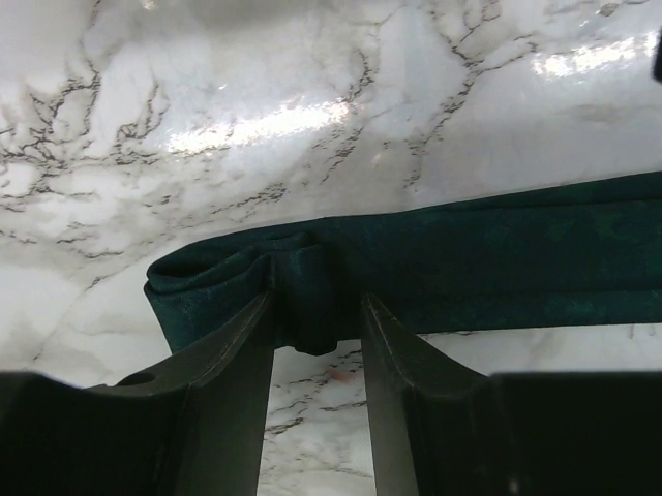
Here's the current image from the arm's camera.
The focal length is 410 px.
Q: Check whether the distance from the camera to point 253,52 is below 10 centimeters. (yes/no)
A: No
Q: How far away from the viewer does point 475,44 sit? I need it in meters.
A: 0.136 meters
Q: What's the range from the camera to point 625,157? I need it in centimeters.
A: 13.9 centimeters
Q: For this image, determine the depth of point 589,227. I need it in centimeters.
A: 14.1 centimeters
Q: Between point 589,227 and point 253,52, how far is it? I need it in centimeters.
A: 13.4 centimeters
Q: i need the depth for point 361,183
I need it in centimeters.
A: 15.1 centimeters
